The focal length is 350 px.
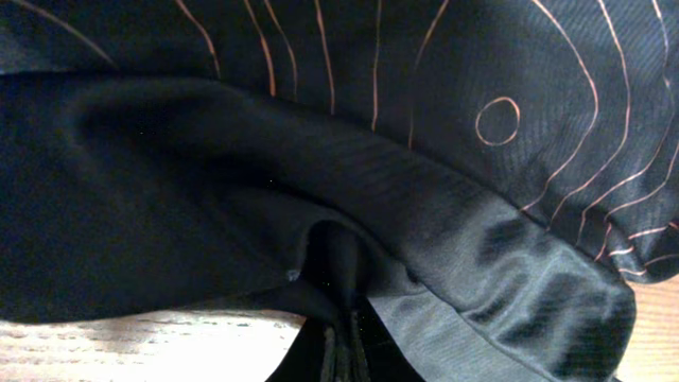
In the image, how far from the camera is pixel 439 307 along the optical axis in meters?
0.118

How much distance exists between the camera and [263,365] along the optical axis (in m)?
0.096

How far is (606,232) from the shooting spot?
0.135 meters

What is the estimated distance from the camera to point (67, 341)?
0.259ft

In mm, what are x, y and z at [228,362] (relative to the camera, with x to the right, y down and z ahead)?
(-31, 46, 93)

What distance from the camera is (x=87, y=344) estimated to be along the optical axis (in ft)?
0.263

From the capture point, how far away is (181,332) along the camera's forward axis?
86 millimetres

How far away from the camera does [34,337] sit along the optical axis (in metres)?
0.077

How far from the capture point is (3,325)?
0.074m

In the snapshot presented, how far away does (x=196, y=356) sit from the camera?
0.089 meters

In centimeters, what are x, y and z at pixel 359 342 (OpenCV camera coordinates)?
(0.3, 3.0, 6.9)

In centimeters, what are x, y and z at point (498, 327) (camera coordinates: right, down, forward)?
(5.7, 5.0, 12.6)
